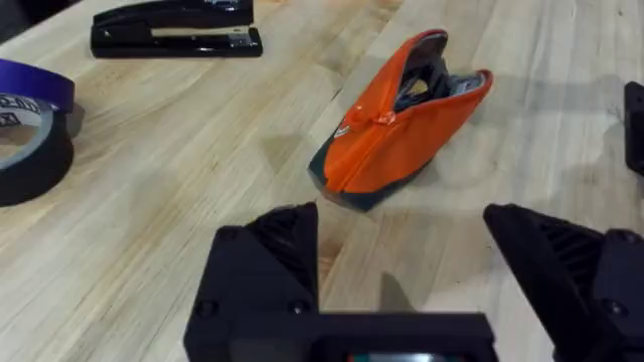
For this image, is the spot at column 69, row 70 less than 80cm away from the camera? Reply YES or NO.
YES
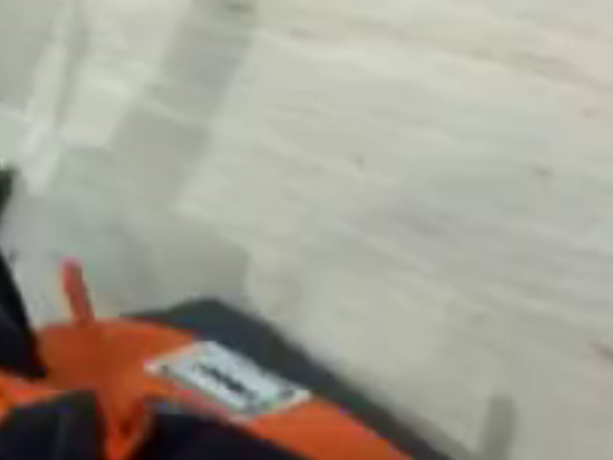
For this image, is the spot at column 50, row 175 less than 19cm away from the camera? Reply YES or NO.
NO
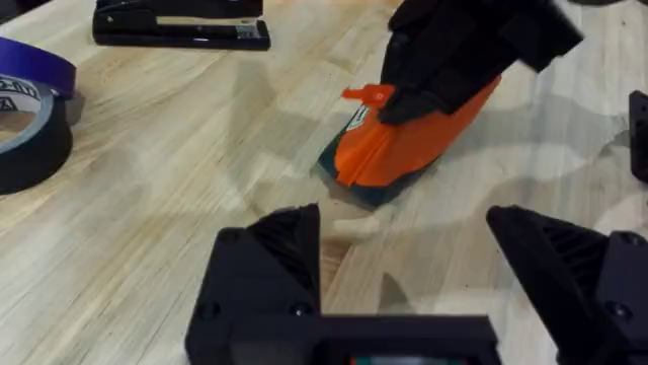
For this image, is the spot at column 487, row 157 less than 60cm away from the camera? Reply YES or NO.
YES
